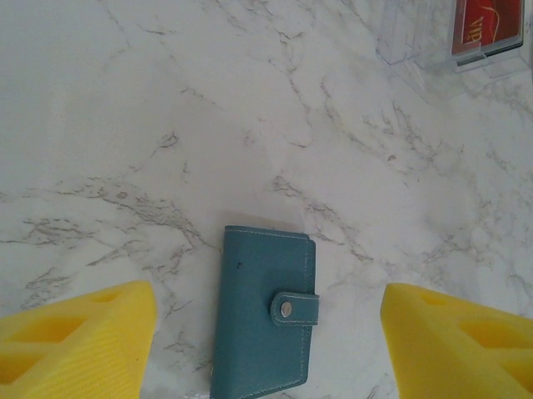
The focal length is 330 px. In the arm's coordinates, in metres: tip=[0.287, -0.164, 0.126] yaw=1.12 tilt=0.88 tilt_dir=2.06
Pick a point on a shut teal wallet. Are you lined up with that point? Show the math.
Shut teal wallet: at (265, 312)
Where the gripper would land if lowered straight down: (154, 273)
Gap right in the picture ≈ 0.065 m
Gap up in the picture ≈ -0.025 m
Picture right, in the arm's axes = (cos(yaw), sin(yaw)) = (cos(1.12), sin(1.12)) = (0.436, 0.900)
Picture up, in the arm's axes = (-sin(yaw), cos(yaw)) = (-0.900, 0.436)
Move = gap right * picture right + gap up * picture up = 0.065 * (0.436, 0.900) + (-0.025) * (-0.900, 0.436) = (0.051, 0.048) m
New position = tip + move = (0.287, -0.164) + (0.051, 0.048) = (0.338, -0.116) m
Distance to move = sqrt(0.051^2 + 0.048^2) = 0.070 m
Lined up (within 0.02 m)? 0.070 >= 0.02, so no
